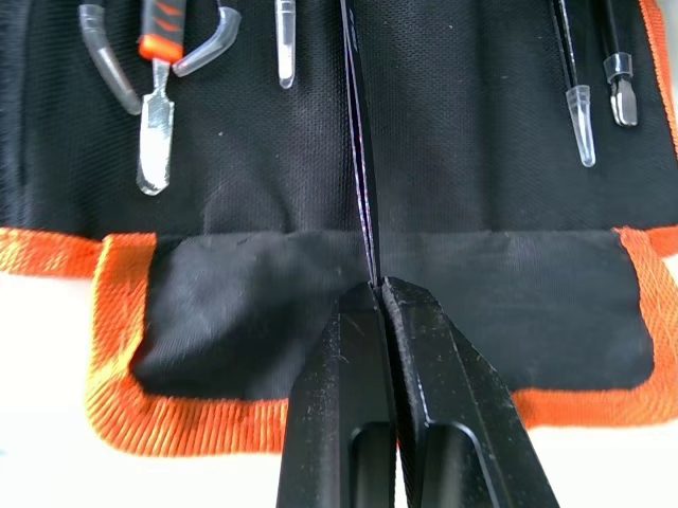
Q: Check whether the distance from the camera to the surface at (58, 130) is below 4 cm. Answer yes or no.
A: no
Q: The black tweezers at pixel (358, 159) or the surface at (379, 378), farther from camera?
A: the black tweezers at pixel (358, 159)
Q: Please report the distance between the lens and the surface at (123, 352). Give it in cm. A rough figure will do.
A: 9 cm
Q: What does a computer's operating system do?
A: It manages the computer's hardware and lets other programs run on it.
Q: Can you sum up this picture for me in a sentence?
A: My black gripper is holding a thin, dark tool upright in the view, above a black fabric tool roll with orange edging and several small tools on it.
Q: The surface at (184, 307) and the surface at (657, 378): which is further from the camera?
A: the surface at (657, 378)
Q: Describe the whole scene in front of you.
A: A black fabric tool roll with bright orange trim lies on a white surface, with several small hand tools along its upper part, some with clear protective tips. My two black gripper fingers come in from the bottom and meet around a long, thin, dark object that runs up to the top of the view.
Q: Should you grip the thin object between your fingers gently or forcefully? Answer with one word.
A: Gently
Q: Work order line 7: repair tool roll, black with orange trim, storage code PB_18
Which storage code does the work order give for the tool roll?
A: PB_18
